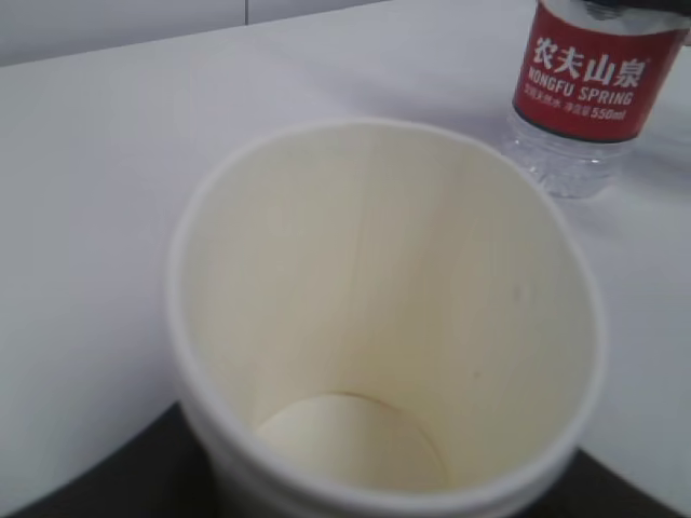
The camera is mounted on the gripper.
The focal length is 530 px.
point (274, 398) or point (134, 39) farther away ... point (134, 39)
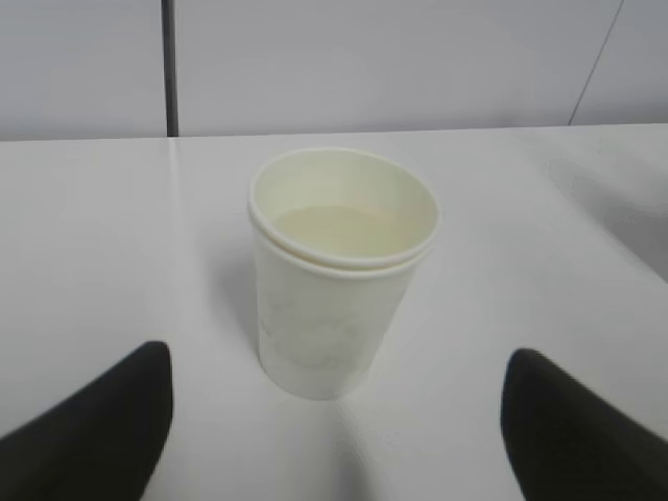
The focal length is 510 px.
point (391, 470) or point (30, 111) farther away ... point (30, 111)
